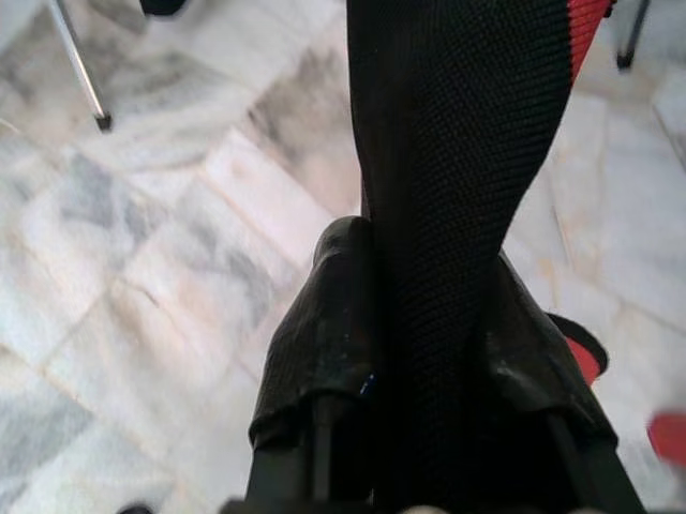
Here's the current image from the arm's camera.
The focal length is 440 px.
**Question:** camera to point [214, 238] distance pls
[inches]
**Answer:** Its depth is about 31.7 inches.

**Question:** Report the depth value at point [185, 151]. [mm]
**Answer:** Estimated at 875 millimeters.

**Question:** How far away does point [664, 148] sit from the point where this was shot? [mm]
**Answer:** Close to 820 millimeters.

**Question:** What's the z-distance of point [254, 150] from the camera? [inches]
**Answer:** That's 34.0 inches.

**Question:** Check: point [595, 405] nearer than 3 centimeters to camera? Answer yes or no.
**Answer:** no

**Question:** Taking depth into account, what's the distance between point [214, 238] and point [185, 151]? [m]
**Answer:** About 0.209 meters, straight-line.

